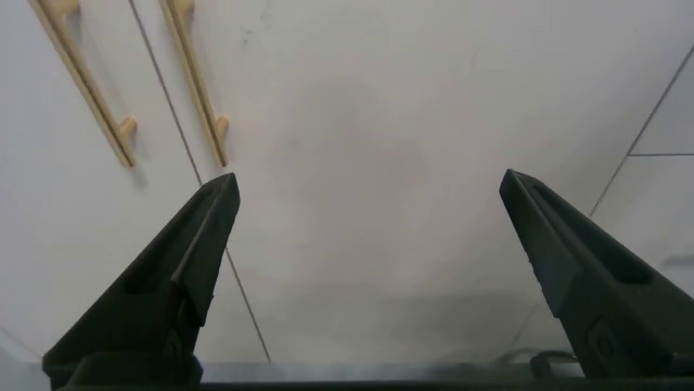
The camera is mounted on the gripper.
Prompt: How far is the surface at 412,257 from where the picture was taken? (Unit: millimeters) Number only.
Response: 408

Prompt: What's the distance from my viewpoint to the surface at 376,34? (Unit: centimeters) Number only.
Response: 23.7

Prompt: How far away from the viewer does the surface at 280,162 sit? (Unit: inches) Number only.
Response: 12.2

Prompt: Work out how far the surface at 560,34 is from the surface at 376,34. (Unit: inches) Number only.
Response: 5.0

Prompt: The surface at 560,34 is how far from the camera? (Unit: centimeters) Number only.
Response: 23.8

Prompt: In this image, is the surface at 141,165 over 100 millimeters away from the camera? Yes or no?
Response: yes

